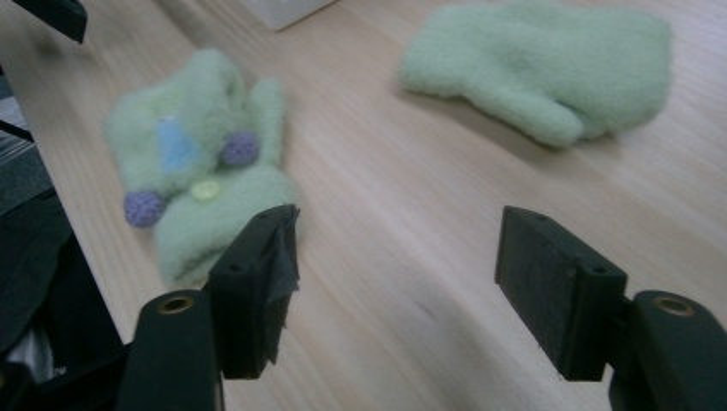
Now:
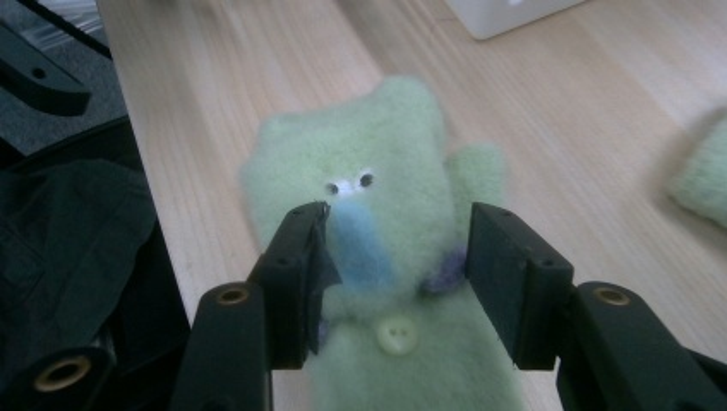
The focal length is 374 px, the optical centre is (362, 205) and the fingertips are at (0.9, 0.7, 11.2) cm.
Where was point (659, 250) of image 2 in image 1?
[397, 119]
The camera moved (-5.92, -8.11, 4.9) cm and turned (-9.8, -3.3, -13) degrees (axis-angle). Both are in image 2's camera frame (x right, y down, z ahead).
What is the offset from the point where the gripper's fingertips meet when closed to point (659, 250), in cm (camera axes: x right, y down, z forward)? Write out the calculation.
In image 1: (397, 119)
Lens distortion: small
Without the rotation = (397, 119) rotated by (9.8, 3.3, 13) degrees = (449, 61)
Disparity in x = 449 − 659 = -210 px
Pixels from centre = 449 − 362 = 87 px
Depth = (focal length × move right − pixels from centre × move ahead) / disparity = (374 × (-5.92) − 87 × 4.9) / (-210) = (-2214.08 − 426.3) / (-210) = -2640.38 / (-210) = 12.6 cm
Right of the camera = (x − centre x) × depth / focal length = (659 − 362) × 12.6 / 374 = 10.0 cm
Down from the camera = (y − centre y) × depth / focal length = (250 − 205) × 12.6 / 374 = 1.5 cm
From the fingertips = (right, down, depth) − fingertips = (10.0, 1.5, 12.6) − (0.9, 0.7, 11.2) = (9.1, 0.8, 1.4) cm
Between the fingers? no
